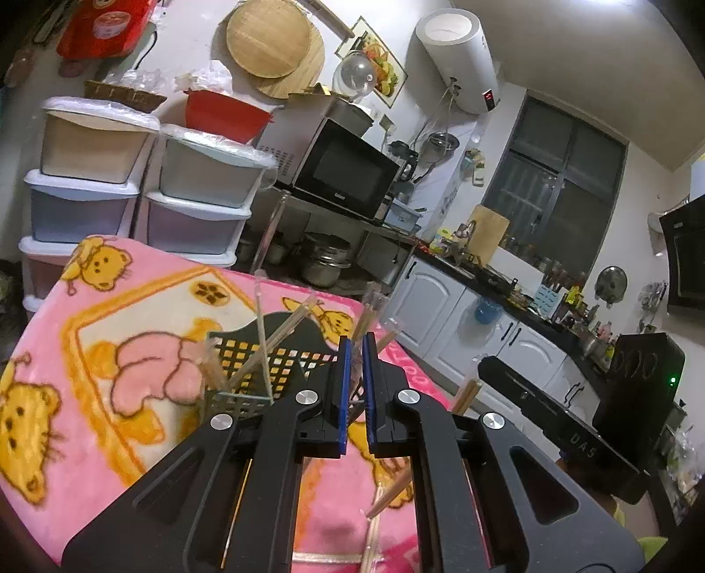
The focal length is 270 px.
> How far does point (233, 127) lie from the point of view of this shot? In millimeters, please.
611 mm
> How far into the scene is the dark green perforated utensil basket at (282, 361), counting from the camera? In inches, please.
12.0 in
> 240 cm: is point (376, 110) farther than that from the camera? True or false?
false
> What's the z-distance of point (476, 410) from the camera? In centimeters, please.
155.7 cm
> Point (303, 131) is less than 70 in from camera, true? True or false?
true
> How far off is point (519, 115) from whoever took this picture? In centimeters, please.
182.8 cm
